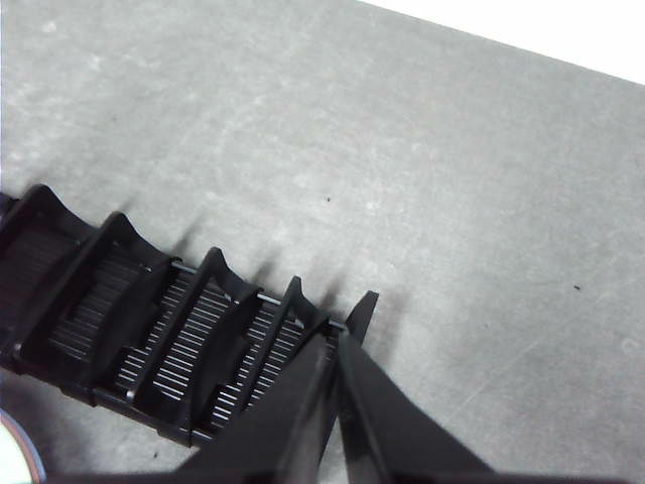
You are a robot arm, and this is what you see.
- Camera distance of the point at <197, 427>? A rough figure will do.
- 30 centimeters
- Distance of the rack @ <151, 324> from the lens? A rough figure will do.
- 34 centimeters
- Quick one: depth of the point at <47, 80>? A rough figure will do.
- 47 centimeters
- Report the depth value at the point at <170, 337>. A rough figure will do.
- 27 centimeters
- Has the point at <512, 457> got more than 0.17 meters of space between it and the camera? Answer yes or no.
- yes
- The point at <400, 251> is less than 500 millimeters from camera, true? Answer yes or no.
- yes
